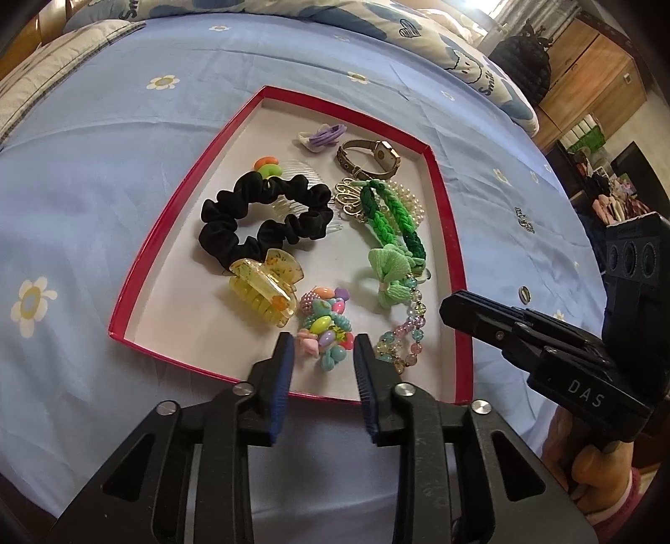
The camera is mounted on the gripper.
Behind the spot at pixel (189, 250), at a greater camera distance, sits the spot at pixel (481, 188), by 7.1 inches.
